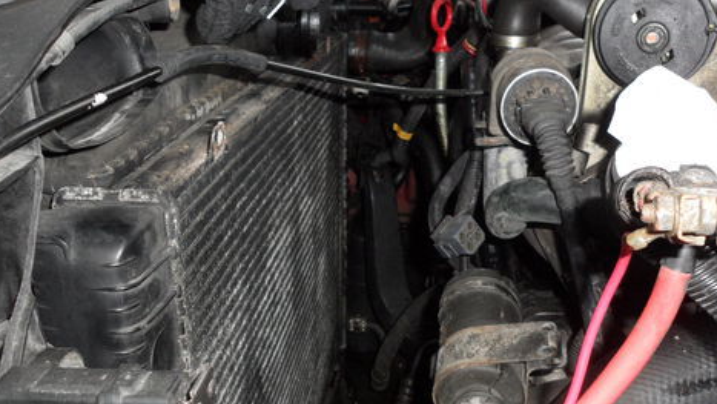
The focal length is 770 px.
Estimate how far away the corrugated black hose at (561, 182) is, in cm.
57.0
